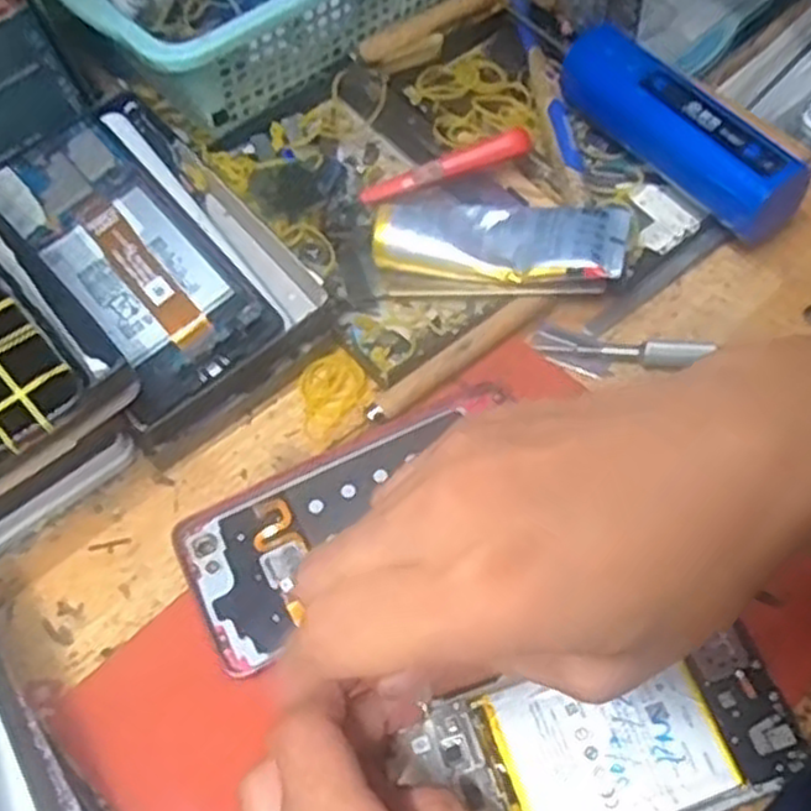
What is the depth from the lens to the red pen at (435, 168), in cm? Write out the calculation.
Edge pixels: (359, 198), (530, 139)
Real span parallel to the image plane: about 8.6 cm
Span in the image = sqrt((530 - 359)^2 + (198 - 139)^2) = 181 px
Focal length: about 880 px
Distance from the camera = focal length * real span / span in the image = 880 * 8.6 / 181 = 41.8 cm
